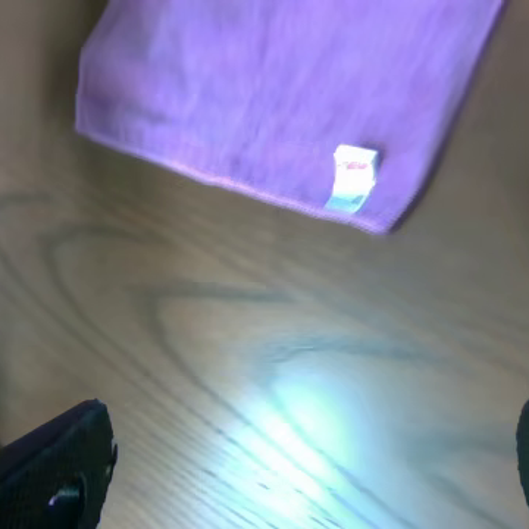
From the end effector fingertips to the tag it is 18.3 centimetres.
Seen from the gripper's frame, the fingertips reach the cloth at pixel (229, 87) by moving 5.2 centimetres to the left, 4.7 centimetres up and 25.1 centimetres forward.
